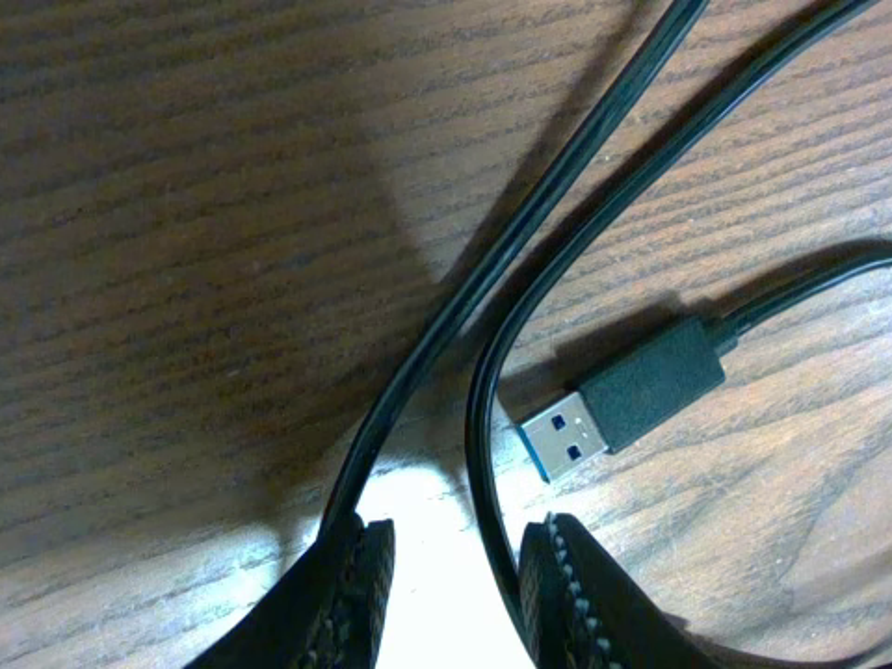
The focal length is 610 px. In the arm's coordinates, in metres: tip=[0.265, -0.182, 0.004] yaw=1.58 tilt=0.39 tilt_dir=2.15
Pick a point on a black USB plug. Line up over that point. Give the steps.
Black USB plug: at (666, 372)
Spot straight below the gripper: (424, 499)
Error right in the image ≈ 0.044 m
Error up in the image ≈ 0.023 m
Image right, in the arm's axes = (cos(yaw), sin(yaw)) = (cos(1.58), sin(1.58)) = (-0.009, 1.000)
Image up, in the arm's axes = (-sin(yaw), cos(yaw)) = (-1.000, -0.009)
Move = error right · image right + error up · image up = 0.044 · (-0.009, 1.000) + 0.023 · (-1.000, -0.009) = (-0.023, 0.044) m
Target = tip + move = (0.265, -0.182) + (-0.023, 0.044) = (0.242, -0.138) m
Distance to move = √((-0.023)² + 0.044²) = 0.050 m
Lined up before moving (within 0.02 m)? 0.050 ≥ 0.02, so no
